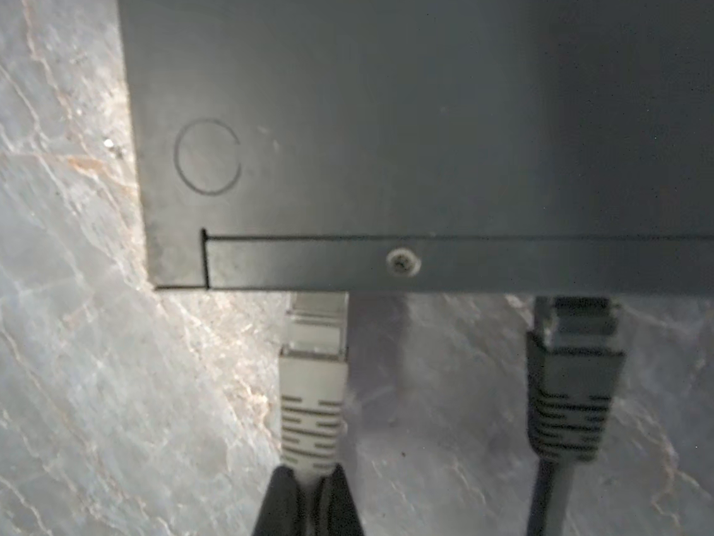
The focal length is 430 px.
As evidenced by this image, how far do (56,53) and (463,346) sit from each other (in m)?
0.110

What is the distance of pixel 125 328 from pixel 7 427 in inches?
2.13

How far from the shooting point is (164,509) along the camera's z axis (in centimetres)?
12.3

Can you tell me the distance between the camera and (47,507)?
0.125 m

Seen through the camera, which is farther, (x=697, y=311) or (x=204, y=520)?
(x=204, y=520)

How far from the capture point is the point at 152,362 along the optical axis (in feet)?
0.352

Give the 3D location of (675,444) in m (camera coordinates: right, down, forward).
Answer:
(0.072, 0.037, 0.110)

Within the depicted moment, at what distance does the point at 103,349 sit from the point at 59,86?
62mm

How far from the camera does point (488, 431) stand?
111 mm

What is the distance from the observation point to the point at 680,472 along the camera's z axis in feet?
0.370

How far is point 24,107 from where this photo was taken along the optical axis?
8.7 cm

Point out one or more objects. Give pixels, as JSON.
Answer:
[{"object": "black plug", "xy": [576, 367]}]

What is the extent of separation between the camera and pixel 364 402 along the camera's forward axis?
0.109m

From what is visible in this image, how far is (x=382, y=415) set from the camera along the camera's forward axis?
0.110 metres

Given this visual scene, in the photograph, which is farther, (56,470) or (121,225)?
(56,470)

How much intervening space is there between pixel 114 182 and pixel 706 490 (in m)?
0.154

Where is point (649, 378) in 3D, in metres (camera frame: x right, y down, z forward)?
(0.063, 0.023, 0.105)
